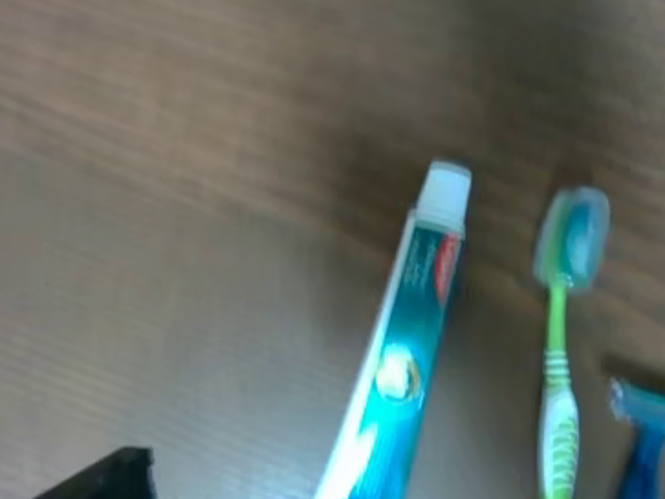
camera distance: the point at (x=63, y=133) less than the point at (x=530, y=477)?
=> No.
Estimate the distance from the camera to the point at (x=283, y=76).
=> It's about 24.4 centimeters away.
Say the depth of the point at (x=275, y=125).
=> Roughly 24.1 centimeters from the viewpoint.
What depth would a depth sensor at the camera report for the point at (x=512, y=147)?
=> It's about 23.0 centimeters away.
